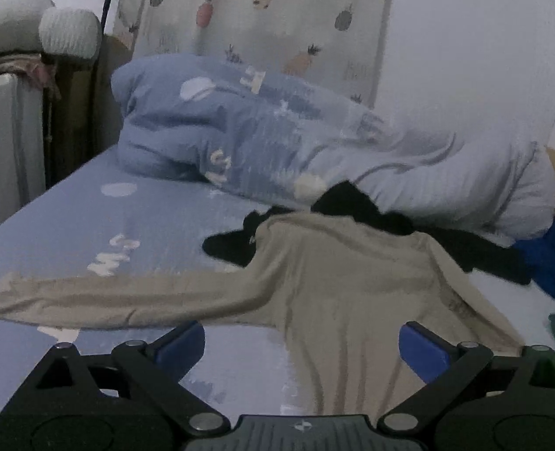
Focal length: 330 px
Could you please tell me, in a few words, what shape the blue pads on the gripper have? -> Rounded, like ovals
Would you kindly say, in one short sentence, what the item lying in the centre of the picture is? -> It is a beige long-sleeved top.
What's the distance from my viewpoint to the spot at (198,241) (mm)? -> In camera coordinates, the spot at (198,241) has a depth of 595 mm.
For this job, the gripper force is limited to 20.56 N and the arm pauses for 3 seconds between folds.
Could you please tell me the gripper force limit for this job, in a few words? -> 20.56 N
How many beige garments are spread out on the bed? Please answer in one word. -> One
